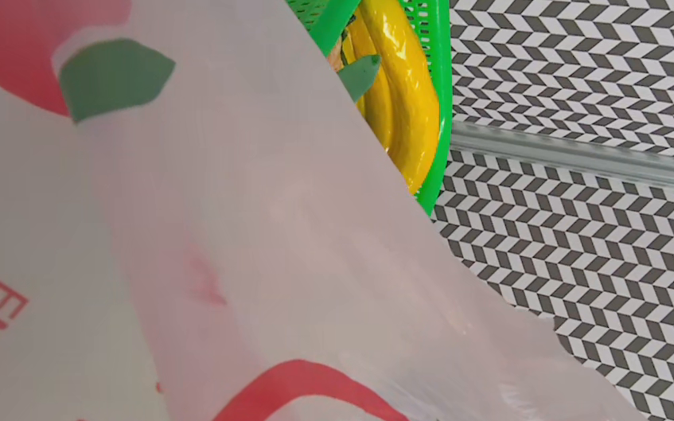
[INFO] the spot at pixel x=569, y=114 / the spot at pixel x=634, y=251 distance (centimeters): 22.8
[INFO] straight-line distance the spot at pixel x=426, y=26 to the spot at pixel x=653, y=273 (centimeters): 58.9
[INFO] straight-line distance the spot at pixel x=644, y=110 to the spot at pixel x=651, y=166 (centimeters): 12.6
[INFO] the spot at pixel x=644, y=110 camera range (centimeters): 73.6
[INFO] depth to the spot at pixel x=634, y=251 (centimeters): 82.0
